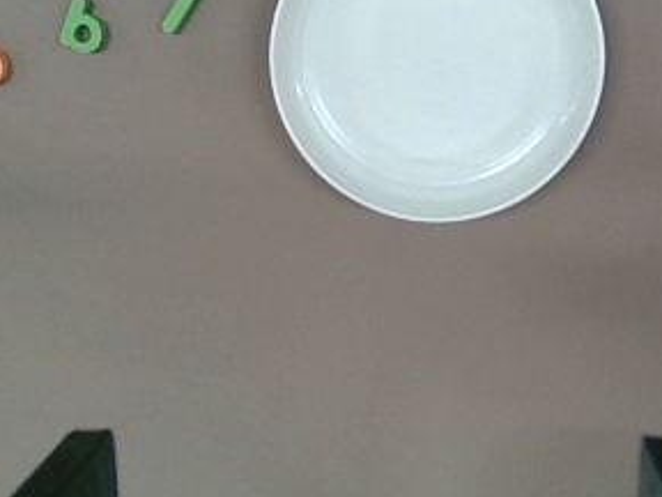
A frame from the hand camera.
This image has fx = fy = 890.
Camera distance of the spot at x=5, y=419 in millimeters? Around 677 mm
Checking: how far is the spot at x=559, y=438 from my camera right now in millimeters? Around 620 mm
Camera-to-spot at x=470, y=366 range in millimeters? Around 610 mm
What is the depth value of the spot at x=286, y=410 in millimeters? Around 643 mm
